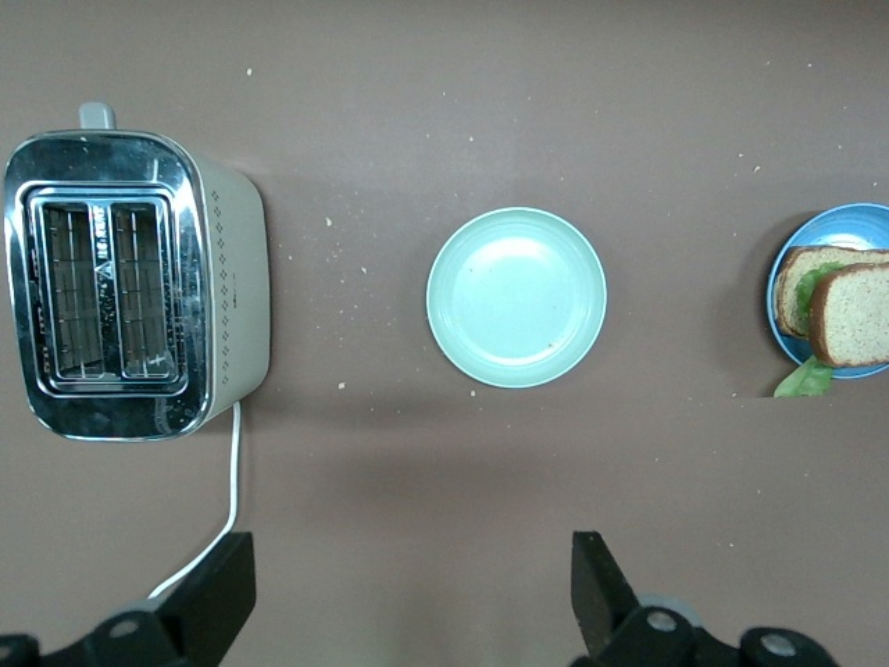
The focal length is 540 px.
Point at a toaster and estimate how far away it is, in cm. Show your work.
Pixel: (136, 253)
Edges: (128, 131), (150, 439)
Span in the image = √((150 − 128)² + (439 − 131)²) = 309 px
Physical span ≈ 24.1 cm
Distance from the camera = focal length × physical span / span in the image = 540 × 24.1 / 309 = 42.1 cm
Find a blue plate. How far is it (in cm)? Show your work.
Pixel: (517, 291)
Edges: (427, 298), (606, 298)
Span in the image = 606 − 427 = 179 px
Physical span ≈ 19.9 cm
Distance from the camera = focal length × physical span / span in the image = 540 × 19.9 / 179 = 60.0 cm
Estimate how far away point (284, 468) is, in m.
0.631
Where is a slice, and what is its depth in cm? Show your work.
Pixel: (850, 302)
Edges: (849, 267), (849, 366)
Span in the image = 366 − 267 = 99 px
Physical span ≈ 10.3 cm
Distance from the camera = focal length × physical span / span in the image = 540 × 10.3 / 99 = 56.2 cm
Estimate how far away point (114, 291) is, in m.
0.423
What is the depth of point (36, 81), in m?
0.565
